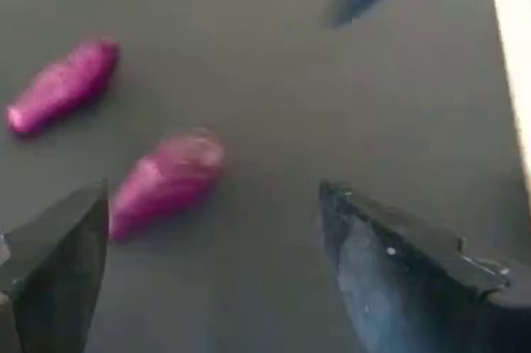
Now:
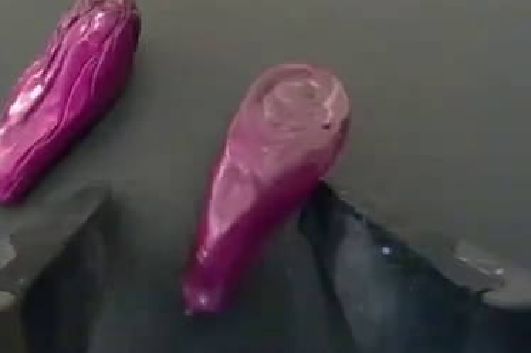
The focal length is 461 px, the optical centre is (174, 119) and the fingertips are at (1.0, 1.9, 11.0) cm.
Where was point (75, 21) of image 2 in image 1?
[84, 48]
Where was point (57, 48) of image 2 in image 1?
[71, 58]
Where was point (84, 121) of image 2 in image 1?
[74, 101]
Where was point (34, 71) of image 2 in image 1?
[55, 65]
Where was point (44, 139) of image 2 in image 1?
[53, 104]
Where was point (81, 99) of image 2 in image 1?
[79, 88]
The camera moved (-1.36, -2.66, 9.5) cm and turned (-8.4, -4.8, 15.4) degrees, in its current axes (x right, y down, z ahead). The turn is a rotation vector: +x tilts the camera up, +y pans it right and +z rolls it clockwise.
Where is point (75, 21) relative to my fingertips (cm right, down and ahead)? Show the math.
Match in image 1: (84, 48)
Lens distortion: small, but the point shifts too little to triangulate reliably
Depth ~ 10.2 cm
Right of the camera = (x - centre x) * depth / focal length = (75 - 174) * 10.2 / 461 = -2.2 cm
Down from the camera = (y - centre y) * depth / focal length = (21 - 119) * 10.2 / 461 = -2.2 cm
From the fingertips = (right, down, depth) - fingertips = (-2.2, -2.2, 10.2) - (1.0, 1.9, 11.0) = (-3.2, -4.1, -0.8) cm
Would closing now pinch that exact spot? no
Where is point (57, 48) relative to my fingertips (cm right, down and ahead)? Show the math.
Match in image 1: (71, 58)
Lens distortion: small, but the point shifts too little to triangulate reliably
Depth ~ 10.2 cm
Right of the camera = (x - centre x) * depth / focal length = (57 - 174) * 10.2 / 461 = -2.6 cm
Down from the camera = (y - centre y) * depth / focal length = (48 - 119) * 10.2 / 461 = -1.6 cm
From the fingertips = (right, down, depth) - fingertips = (-2.6, -1.6, 10.2) - (1.0, 1.9, 11.0) = (-3.6, -3.5, -0.8) cm
Would closing now pinch that exact spot? no
